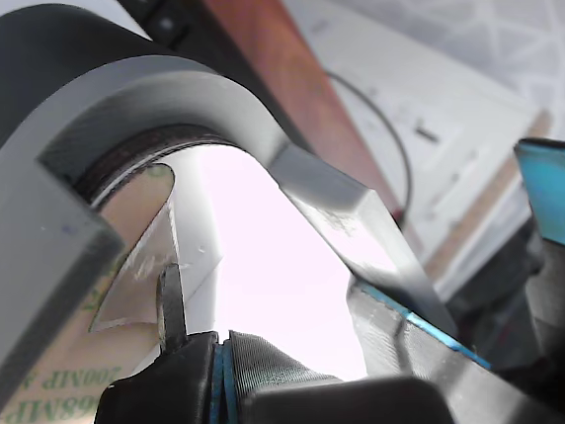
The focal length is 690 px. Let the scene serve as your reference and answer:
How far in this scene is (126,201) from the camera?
0.333 ft

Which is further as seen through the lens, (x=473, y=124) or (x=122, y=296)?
(x=473, y=124)

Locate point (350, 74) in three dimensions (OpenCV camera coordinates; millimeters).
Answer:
(186, -379, 1847)

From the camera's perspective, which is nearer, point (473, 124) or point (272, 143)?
point (272, 143)

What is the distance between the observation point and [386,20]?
80.18 inches

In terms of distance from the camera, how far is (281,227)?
13.5cm

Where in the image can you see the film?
[136,270]

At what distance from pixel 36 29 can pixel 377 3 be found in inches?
81.08

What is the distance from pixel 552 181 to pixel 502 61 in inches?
78.15

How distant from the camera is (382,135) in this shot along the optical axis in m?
1.707

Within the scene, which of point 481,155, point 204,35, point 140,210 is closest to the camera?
point 140,210

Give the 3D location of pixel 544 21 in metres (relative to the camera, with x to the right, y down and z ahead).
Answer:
(0.871, -0.638, 2.019)

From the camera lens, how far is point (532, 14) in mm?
2027

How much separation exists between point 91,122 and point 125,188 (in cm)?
1.1

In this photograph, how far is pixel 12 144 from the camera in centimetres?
9.7

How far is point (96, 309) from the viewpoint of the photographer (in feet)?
0.352

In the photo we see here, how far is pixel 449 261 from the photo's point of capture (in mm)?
1590
